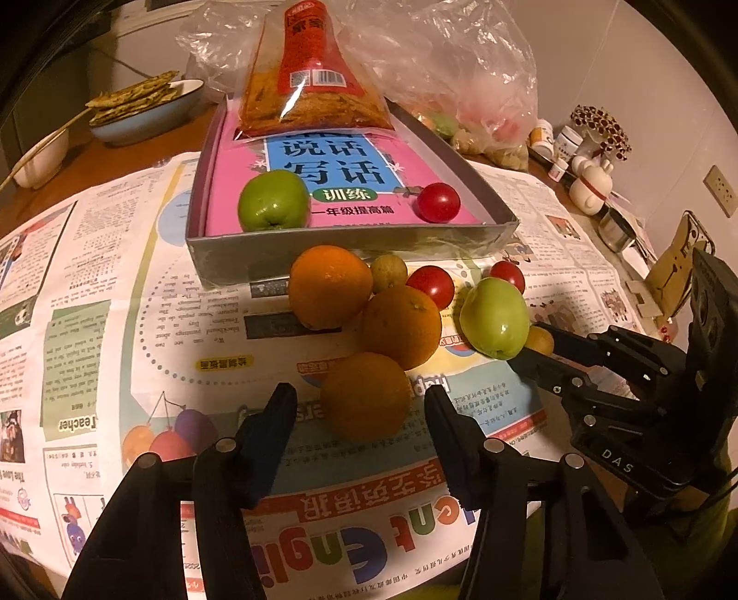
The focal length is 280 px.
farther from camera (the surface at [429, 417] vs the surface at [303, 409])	The surface at [303, 409].
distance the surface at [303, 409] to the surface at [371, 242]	96mm.
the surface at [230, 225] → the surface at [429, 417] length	163mm.
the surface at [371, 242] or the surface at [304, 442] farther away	The surface at [371, 242].
